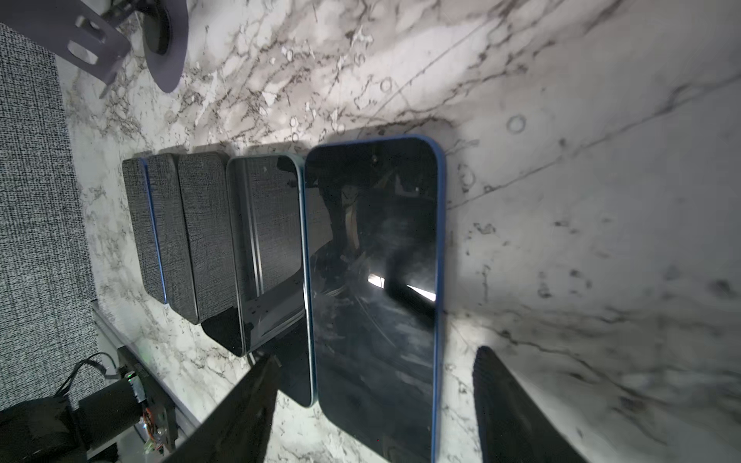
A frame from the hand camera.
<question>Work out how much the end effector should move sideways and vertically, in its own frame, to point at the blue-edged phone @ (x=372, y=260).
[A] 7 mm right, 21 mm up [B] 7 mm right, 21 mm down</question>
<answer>[A]</answer>
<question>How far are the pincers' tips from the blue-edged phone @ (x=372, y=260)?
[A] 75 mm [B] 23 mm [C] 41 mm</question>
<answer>[C]</answer>
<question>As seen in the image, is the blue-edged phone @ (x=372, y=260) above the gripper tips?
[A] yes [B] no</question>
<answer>[A]</answer>
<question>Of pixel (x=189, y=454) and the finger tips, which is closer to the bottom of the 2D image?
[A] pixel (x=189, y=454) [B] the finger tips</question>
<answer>[A]</answer>
